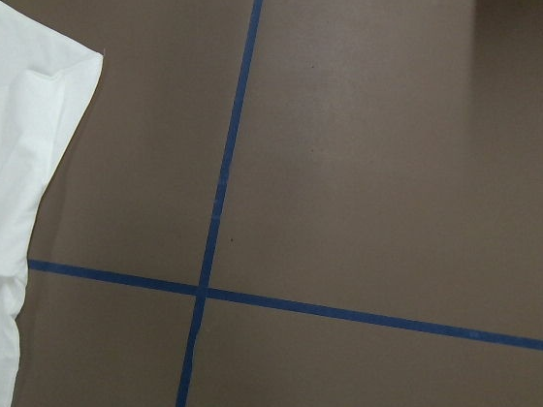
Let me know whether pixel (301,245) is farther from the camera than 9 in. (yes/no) yes
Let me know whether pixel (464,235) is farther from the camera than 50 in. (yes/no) no
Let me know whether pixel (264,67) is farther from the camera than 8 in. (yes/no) yes
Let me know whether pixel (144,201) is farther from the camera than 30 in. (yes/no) no
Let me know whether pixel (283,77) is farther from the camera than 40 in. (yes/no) no
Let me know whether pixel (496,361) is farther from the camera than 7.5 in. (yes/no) yes
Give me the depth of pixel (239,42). about 19.9 in
